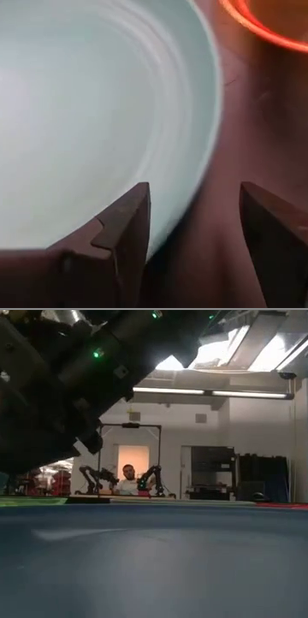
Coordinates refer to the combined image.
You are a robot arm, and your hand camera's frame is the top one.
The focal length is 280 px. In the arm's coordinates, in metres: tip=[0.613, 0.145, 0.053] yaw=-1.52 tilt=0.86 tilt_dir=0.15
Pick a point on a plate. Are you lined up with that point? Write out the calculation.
Plate: pixel (21, 128)
Where the gripper would land if lowered vertically: (195, 222)
Gap right in the image ≈ -0.093 m
Gap up in the image ≈ 0.049 m
Image right, in the arm's axes = (cos(yaw), sin(yaw)) = (cos(-1.52), sin(-1.52)) = (0.051, -0.999)
Image up, in the arm's axes = (-sin(yaw), cos(yaw)) = (0.999, 0.051)
Move = gap right × image right + gap up × image up = -0.093 × (0.051, -0.999) + 0.049 × (0.999, 0.051) = (0.044, 0.095) m
Goal = tip + move = (0.613, 0.145) + (0.044, 0.095) = (0.657, 0.240) m
Distance to move = √(0.044² + 0.095²) = 0.105 m
Lined up (within 0.02 m)? 0.105 ≥ 0.02, so no
